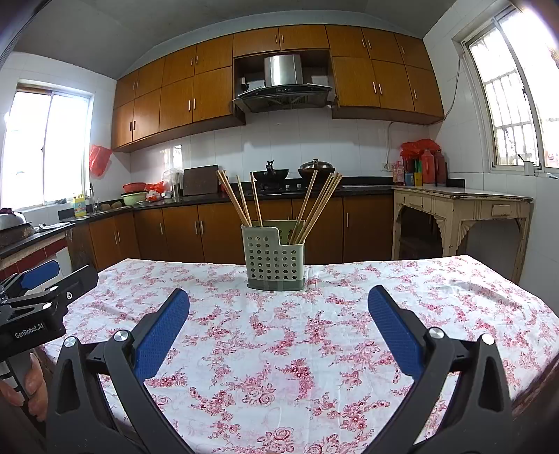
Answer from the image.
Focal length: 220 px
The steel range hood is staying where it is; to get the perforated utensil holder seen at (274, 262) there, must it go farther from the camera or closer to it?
farther
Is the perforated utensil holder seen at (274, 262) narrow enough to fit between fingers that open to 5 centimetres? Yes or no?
No.
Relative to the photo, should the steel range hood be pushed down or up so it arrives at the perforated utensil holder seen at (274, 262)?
down
